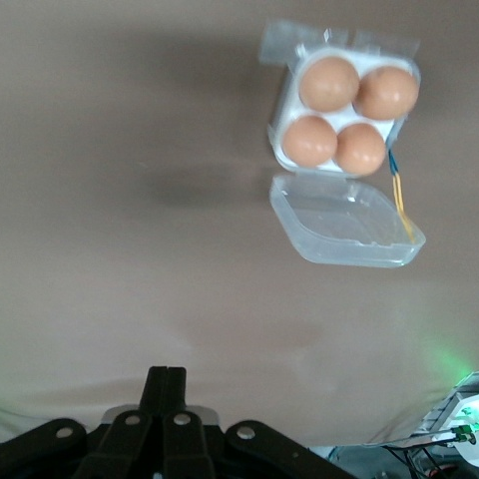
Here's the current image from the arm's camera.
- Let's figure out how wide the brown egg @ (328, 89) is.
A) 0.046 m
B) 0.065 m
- A
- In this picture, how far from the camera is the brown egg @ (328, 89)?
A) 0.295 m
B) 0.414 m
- A
